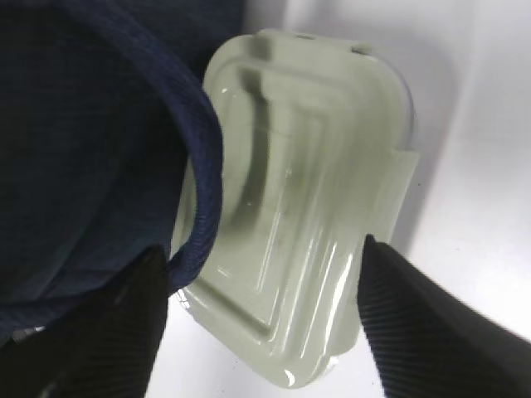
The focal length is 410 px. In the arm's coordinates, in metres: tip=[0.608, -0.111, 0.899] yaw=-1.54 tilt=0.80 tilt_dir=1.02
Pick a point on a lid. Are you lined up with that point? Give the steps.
Lid: pixel (307, 215)
Where the gripper would land if lowered vertically: (343, 246)
Error right in the image ≈ -0.015 m
Error up in the image ≈ 0.011 m
Image right, in the arm's axes = (cos(yaw), sin(yaw)) = (cos(-1.54), sin(-1.54)) = (0.031, -1.000)
Image up, in the arm's axes = (-sin(yaw), cos(yaw)) = (1.000, 0.031)
Move = error right × image right + error up × image up = -0.015 × (0.031, -1.000) + 0.011 × (1.000, 0.031) = (0.011, 0.015) m
New position = tip + move = (0.608, -0.111) + (0.011, 0.015) = (0.619, -0.096) m
Length of the move = √(0.011² + 0.015²) = 0.019 m
Lined up (within 0.02 m)? 0.019 < 0.02, so yes
